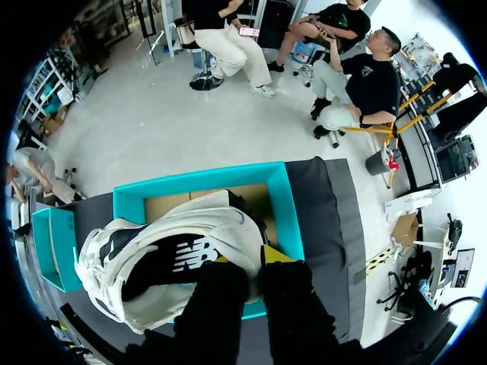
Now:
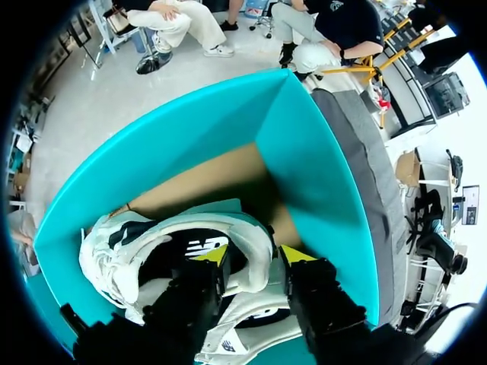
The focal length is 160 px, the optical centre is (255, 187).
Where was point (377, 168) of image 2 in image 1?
[346, 215]
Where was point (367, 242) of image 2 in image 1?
[298, 234]
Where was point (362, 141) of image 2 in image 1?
[336, 195]
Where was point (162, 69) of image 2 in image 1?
[212, 91]
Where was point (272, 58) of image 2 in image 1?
[306, 107]
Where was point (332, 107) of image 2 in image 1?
[321, 171]
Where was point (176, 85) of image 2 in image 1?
[221, 111]
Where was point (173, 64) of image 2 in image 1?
[222, 90]
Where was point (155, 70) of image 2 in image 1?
[206, 90]
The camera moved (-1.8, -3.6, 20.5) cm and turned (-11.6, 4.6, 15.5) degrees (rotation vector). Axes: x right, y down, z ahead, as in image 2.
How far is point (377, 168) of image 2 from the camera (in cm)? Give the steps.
Match in image 1: (346, 215)
Lens distortion: too large to triangulate
Depth by eye ≈ 28.4 cm
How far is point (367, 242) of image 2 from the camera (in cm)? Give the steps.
Match in image 1: (298, 234)
Lens distortion: too large to triangulate
Depth by eye ≈ 9.8 cm
